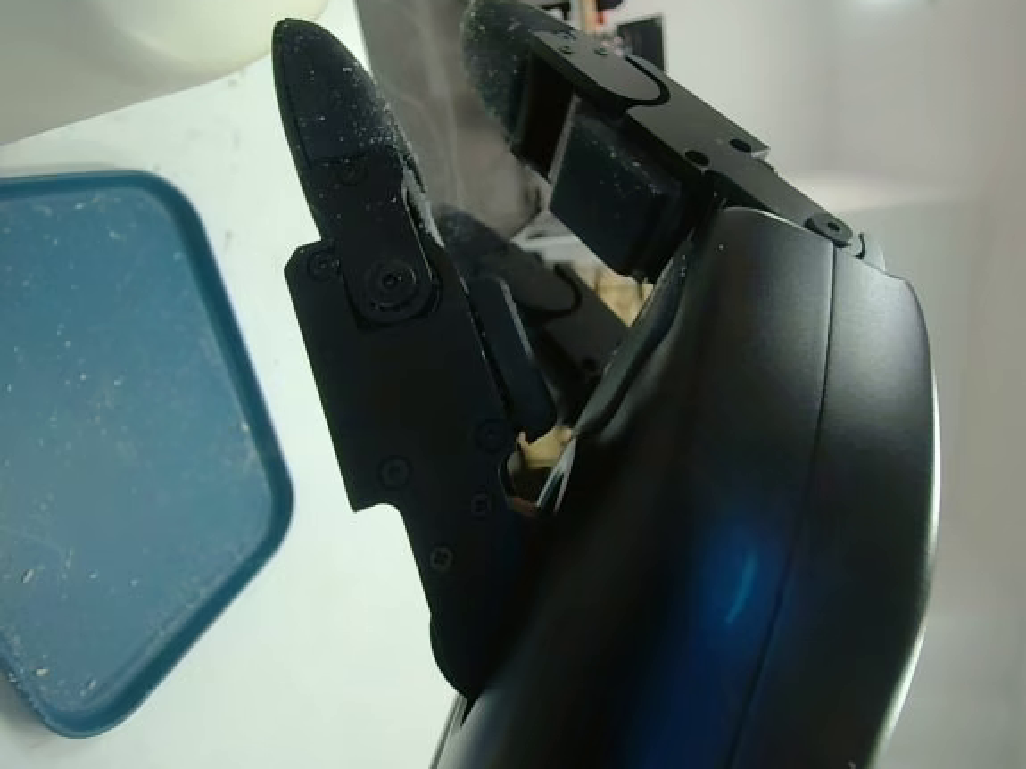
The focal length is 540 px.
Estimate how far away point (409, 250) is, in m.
0.077
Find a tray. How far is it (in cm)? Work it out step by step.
Pixel: (109, 450)
Opposite edges: (147, 173), (147, 696)
Apparent size = 696 - 173 = 523 px
Real size ~ 26.5 cm
Distance = focal length * real size / apparent size = 540 * 26.5 / 523 = 27.4 cm
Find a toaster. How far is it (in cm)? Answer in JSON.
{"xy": [161, 2], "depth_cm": 11.8}
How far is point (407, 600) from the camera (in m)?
0.526
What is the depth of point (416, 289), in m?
0.075
